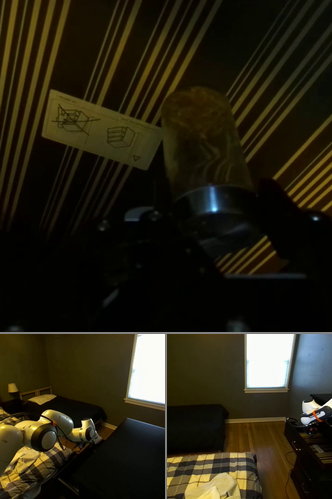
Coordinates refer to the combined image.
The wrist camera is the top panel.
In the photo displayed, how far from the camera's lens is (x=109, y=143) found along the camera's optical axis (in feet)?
0.983

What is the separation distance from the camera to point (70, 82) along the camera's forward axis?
0.262 metres

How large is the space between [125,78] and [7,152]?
0.138m

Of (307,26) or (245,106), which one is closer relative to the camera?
(307,26)

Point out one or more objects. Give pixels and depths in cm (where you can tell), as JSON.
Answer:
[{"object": "white label", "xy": [103, 129], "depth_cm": 29.0}, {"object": "jar", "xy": [206, 142]}]

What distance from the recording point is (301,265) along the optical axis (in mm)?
109

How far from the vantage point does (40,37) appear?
0.788 feet

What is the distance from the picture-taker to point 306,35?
23.6cm

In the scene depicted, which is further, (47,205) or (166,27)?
(47,205)

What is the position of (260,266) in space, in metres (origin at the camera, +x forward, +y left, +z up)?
(0.400, -0.110, -0.118)

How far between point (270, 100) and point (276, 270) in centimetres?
22.3

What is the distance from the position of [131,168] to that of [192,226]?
6.76 inches

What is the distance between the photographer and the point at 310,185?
320 mm

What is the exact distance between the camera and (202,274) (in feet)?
0.288

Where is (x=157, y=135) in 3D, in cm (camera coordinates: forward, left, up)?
(29.2, 0.8, 2.7)

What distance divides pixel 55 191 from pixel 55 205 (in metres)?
0.021

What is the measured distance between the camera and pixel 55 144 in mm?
302

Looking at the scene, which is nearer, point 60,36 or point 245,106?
point 60,36
